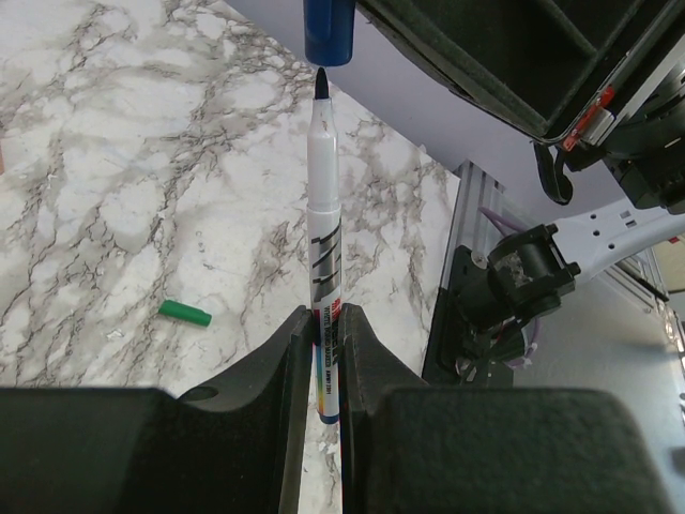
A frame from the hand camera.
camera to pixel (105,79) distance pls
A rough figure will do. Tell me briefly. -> The camera is 0.43 m from pixel (105,79).
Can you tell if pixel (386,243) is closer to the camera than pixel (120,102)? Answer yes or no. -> no
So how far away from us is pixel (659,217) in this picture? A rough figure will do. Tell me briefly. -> That's 0.38 m.
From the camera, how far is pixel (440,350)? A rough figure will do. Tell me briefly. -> Somewhere near 0.48 m.
